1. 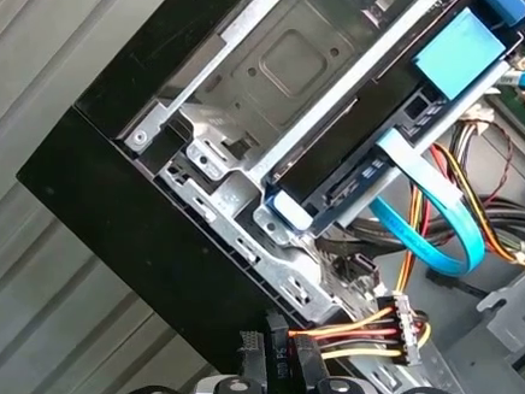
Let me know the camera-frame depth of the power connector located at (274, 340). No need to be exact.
16 cm
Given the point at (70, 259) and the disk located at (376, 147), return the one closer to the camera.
the disk located at (376, 147)
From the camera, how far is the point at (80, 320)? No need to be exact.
37 cm
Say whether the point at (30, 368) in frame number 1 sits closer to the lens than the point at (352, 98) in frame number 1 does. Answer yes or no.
no
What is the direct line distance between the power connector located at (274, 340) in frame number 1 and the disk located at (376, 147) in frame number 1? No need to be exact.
8 cm
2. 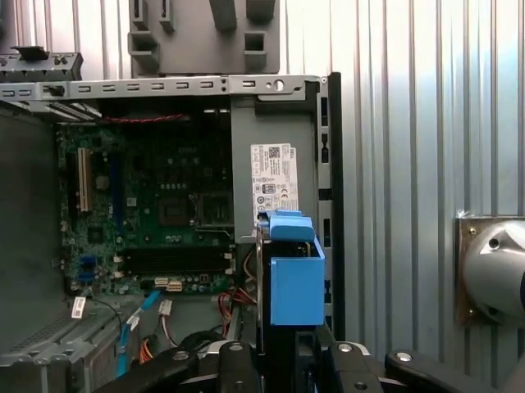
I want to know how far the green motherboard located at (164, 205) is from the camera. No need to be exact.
44 cm
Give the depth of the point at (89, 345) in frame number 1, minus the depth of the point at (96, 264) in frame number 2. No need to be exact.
-7 cm
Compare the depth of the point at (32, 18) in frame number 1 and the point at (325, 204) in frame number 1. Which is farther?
the point at (32, 18) in frame number 1
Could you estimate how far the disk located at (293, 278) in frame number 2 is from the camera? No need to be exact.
12 cm
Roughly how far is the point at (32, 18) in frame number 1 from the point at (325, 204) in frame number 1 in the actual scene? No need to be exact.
27 cm
